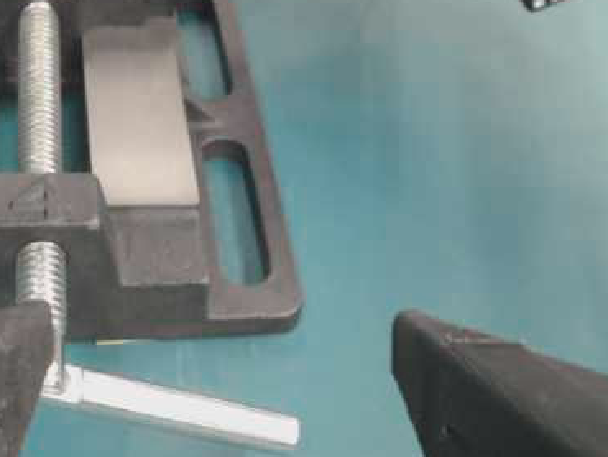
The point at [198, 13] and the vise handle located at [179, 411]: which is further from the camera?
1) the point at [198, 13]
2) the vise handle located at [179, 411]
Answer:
1
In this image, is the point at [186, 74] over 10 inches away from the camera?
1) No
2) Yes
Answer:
2
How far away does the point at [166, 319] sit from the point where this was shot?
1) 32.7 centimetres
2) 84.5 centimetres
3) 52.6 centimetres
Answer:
1
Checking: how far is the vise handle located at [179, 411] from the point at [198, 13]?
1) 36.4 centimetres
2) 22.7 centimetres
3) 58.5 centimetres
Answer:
2
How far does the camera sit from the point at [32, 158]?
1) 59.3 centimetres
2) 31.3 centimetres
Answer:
2
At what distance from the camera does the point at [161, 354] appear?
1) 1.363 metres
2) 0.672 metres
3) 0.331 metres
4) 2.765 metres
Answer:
3
